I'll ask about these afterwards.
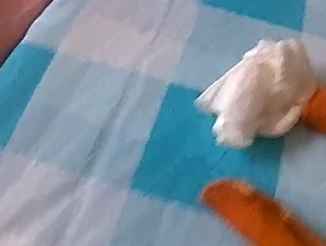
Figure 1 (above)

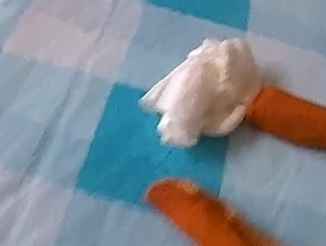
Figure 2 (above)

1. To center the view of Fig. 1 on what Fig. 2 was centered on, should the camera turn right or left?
right
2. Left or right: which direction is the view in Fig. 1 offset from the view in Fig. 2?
left
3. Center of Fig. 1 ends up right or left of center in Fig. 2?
left
